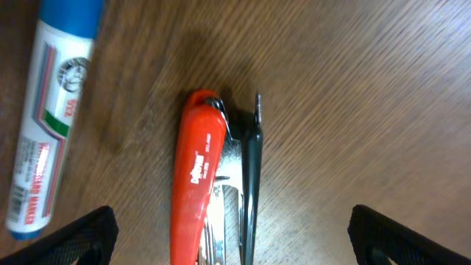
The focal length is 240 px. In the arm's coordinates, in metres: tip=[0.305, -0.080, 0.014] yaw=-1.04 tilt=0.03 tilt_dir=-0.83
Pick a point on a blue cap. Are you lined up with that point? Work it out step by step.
Blue cap: at (72, 15)
Going straight down, the gripper lands at: (232, 200)
Error right in the picture: about -0.049 m
Error up in the picture: about 0.072 m
Picture right, in the arm's axes = (cos(yaw), sin(yaw)) = (cos(-1.04), sin(-1.04)) = (0.506, -0.862)
Picture up, in the arm's axes = (-sin(yaw), cos(yaw)) = (0.862, 0.506)
Move = error right * picture right + error up * picture up = -0.049 * (0.506, -0.862) + 0.072 * (0.862, 0.506) = (0.037, 0.079) m
Goal = tip + move = (0.305, -0.080) + (0.037, 0.079) = (0.342, -0.001) m
Distance to move = sqrt(0.037^2 + 0.079^2) = 0.087 m
Lined up (within 0.02 m)? 0.087 >= 0.02, so no
